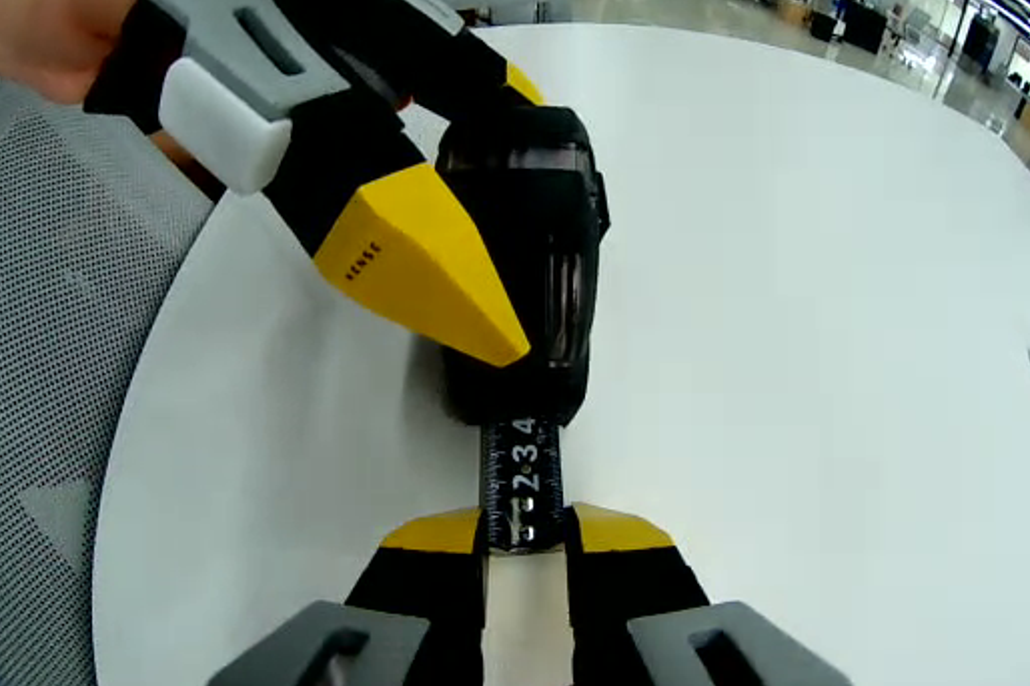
[request] Would the short exposed blade at pixel x=520, y=466 have a bigger row number than the black tape measure at pixel x=530, y=267 in an image array where row 0 is the top? Return JSON.
[reply] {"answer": "yes"}
[request] Using the usual image convention with the origin at the top-left corner, which has a smaller row index: the short exposed blade at pixel x=520, y=466 or the black tape measure at pixel x=530, y=267? Return JSON.
[reply] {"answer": "the black tape measure"}
